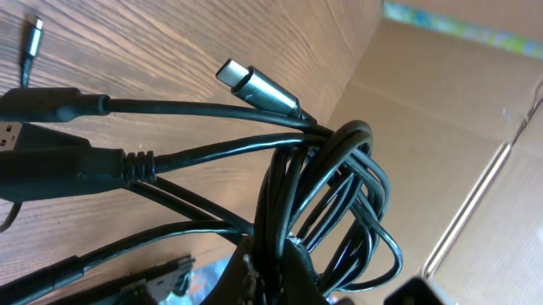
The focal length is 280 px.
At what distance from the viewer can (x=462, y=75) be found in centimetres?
72.3

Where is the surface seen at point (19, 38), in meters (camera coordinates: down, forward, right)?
(-0.087, 0.207, -0.191)

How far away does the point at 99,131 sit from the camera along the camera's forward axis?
29.1 centimetres

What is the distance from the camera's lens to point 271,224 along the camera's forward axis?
3.30 inches

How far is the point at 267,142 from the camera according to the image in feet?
0.32

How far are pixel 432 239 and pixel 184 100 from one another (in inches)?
28.24

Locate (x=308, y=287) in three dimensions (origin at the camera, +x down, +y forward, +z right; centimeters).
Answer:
(3.0, 6.1, 0.8)

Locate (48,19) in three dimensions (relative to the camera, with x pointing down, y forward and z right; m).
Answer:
(-0.105, 0.215, -0.176)

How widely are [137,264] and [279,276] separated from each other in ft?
1.50

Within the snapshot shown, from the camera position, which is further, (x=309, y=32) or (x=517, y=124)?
(x=517, y=124)

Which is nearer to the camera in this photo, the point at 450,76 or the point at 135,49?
the point at 135,49

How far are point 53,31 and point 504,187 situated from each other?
35.06 inches

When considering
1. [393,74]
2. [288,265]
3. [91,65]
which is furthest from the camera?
[393,74]

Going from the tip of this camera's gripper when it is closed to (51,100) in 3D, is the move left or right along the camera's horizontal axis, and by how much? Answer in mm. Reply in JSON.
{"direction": "left", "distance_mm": 80}

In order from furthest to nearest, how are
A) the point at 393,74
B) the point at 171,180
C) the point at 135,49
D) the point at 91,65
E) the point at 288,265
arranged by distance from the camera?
the point at 393,74 → the point at 171,180 → the point at 135,49 → the point at 91,65 → the point at 288,265

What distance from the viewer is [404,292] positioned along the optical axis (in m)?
0.22

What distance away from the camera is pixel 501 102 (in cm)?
68.5

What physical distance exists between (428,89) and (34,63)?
827 mm

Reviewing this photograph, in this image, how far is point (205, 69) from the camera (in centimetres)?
36.9

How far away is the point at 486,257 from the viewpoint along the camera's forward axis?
2.219 ft

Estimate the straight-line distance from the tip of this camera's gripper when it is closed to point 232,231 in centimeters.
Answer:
3.4

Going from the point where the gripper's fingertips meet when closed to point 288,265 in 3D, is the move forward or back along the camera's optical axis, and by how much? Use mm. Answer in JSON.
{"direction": "back", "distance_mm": 22}

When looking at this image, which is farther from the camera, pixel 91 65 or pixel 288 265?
pixel 91 65

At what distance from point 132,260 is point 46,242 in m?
0.15

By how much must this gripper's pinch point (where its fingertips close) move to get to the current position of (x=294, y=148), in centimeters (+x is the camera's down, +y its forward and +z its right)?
(-3.5, 0.6, 0.9)

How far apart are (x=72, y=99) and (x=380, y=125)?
31.74 inches

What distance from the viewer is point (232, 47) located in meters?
0.39
